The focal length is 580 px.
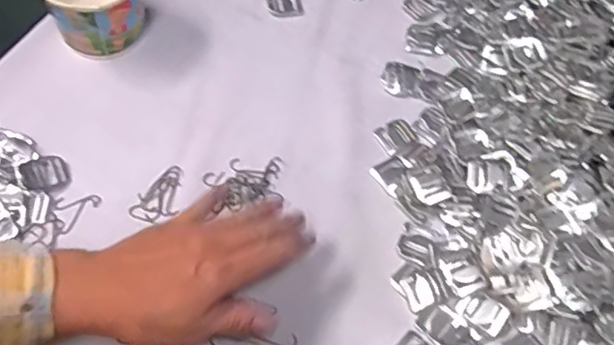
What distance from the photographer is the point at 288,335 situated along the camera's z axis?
442 millimetres

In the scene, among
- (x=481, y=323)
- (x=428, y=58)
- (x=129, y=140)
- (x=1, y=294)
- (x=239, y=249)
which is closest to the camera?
(x=1, y=294)

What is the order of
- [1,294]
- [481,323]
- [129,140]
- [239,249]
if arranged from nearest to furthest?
[1,294] → [239,249] → [481,323] → [129,140]

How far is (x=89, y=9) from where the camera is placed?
0.48 metres

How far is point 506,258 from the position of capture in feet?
1.53

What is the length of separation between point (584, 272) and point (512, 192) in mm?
86

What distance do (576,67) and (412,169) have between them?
0.595ft

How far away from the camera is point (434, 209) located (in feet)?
1.63

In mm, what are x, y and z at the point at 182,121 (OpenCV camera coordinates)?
(-111, -45, 518)

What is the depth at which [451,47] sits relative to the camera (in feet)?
1.94

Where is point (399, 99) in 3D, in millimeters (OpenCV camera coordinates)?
(87, -69, 558)

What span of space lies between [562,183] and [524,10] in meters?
0.20

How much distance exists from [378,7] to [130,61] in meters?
0.26

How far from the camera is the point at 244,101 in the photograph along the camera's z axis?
53.6cm

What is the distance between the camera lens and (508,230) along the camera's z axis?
1.557ft

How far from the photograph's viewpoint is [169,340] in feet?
1.18

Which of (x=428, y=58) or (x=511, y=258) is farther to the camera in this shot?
(x=428, y=58)

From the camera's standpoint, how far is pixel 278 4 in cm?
59.5

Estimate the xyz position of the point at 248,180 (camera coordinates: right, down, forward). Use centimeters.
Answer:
(-5.1, 0.7, 50.0)

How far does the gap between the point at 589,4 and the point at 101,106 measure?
1.555 ft

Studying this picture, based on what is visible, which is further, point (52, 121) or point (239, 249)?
point (52, 121)

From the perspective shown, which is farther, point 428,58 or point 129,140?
point 428,58

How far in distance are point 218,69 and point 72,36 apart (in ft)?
0.43
